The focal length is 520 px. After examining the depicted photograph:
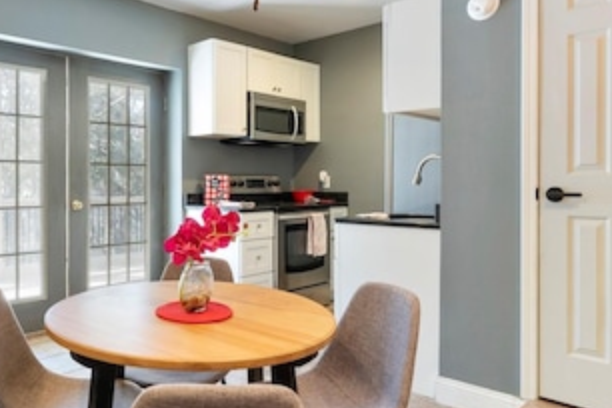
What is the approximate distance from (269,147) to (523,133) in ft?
9.78

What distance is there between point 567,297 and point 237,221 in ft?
5.37

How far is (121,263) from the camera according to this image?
398cm

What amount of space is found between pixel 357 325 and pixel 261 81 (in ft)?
10.3

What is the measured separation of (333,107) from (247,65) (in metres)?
1.13

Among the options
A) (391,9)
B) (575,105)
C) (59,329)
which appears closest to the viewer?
(59,329)

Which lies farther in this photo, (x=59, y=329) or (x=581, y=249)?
(x=581, y=249)

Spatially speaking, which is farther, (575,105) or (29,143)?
(29,143)

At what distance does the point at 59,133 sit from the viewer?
346 centimetres

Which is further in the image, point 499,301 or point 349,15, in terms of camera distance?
point 349,15

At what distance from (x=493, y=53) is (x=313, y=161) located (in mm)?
2884

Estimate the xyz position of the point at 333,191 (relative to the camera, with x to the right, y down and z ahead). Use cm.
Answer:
(21, -14, 527)

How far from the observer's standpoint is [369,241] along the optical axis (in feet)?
9.95

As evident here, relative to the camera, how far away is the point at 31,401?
1.50m

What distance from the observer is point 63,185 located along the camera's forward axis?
3.51m

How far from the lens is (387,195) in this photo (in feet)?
15.2

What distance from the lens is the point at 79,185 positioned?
362cm

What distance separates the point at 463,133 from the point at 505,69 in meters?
0.34

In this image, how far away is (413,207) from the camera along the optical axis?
176 inches

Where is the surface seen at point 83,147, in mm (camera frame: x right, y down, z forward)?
(-1687, -430, 3621)

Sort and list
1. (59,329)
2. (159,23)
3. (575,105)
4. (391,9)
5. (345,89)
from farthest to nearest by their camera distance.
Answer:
(345,89) → (159,23) → (391,9) → (575,105) → (59,329)

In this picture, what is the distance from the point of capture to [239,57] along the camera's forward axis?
14.1 ft

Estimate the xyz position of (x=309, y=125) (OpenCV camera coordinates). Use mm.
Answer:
(-18, -782, 5158)
